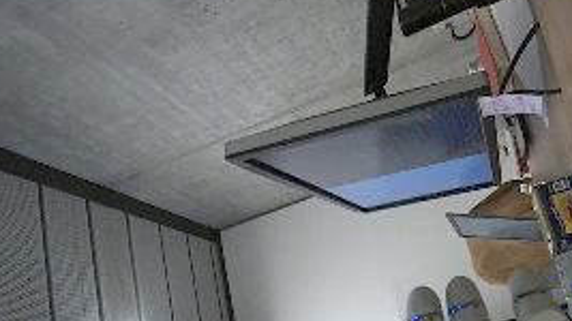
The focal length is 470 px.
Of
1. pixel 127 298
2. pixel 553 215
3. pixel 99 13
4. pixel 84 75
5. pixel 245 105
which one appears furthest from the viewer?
pixel 127 298

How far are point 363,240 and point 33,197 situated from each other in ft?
4.42

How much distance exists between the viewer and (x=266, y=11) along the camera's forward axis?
4.678 ft

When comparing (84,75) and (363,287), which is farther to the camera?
(363,287)

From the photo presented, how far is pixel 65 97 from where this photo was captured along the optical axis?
1.61 meters

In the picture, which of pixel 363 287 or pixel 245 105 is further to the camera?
pixel 363 287

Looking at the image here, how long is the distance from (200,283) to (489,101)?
2.02 meters

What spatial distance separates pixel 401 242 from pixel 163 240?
110.4 cm

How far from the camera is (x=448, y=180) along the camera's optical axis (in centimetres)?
98.0

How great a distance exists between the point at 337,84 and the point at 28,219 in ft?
3.64

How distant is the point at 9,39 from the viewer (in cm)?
141.1

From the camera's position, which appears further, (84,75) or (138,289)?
(138,289)

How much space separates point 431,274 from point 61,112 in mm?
1552

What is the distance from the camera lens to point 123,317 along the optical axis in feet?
6.29

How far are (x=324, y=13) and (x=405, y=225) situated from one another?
1.14 meters

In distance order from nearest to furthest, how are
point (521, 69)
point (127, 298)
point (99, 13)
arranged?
1. point (521, 69)
2. point (99, 13)
3. point (127, 298)

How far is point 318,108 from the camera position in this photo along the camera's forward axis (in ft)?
6.12

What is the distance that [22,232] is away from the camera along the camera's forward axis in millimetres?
1727

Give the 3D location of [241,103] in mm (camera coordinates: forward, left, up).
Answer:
(1762, 135, 163)

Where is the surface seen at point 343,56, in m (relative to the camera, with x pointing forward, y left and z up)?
(1.625, -0.200, 0.297)

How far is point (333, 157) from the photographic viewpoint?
0.74 meters

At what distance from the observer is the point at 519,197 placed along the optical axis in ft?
4.21

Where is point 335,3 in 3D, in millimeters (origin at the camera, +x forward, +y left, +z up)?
(1431, -152, 388)
